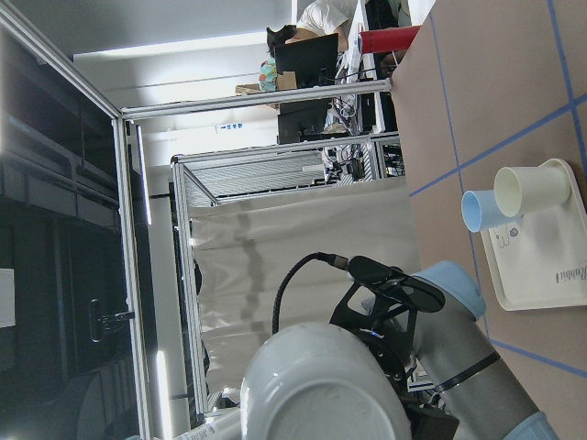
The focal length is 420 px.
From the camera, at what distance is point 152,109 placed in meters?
1.391

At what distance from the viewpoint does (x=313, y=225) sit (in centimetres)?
196.1

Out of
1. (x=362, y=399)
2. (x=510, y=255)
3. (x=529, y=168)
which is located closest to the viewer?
(x=362, y=399)

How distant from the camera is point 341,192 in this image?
6.491 ft

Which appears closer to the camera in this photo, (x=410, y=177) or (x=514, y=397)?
(x=514, y=397)

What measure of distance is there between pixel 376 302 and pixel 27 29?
907 millimetres

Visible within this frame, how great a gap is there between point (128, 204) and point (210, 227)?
63.8 centimetres

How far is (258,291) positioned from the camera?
193.8 centimetres

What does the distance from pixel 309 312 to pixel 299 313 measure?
0.153ft

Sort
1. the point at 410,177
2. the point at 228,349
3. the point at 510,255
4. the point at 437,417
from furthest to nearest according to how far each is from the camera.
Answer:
the point at 228,349
the point at 410,177
the point at 510,255
the point at 437,417

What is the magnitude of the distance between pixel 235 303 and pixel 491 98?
1431mm

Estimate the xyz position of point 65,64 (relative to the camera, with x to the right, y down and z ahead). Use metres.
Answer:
(-0.551, -0.371, 1.018)

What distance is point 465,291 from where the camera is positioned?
1.498ft

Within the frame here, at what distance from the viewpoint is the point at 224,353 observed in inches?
75.37

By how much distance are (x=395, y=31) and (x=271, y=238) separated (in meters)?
1.032

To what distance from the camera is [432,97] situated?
1.102 meters

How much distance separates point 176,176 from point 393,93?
1.096 metres

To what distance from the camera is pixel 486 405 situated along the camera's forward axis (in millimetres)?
402

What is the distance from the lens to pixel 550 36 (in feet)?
2.054

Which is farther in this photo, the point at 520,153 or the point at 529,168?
the point at 520,153

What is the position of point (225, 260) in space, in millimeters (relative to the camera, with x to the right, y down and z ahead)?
(-319, 194, 1949)

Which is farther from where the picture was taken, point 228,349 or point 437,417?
point 228,349

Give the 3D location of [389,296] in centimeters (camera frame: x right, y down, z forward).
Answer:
(8.7, 7.2, 39.1)
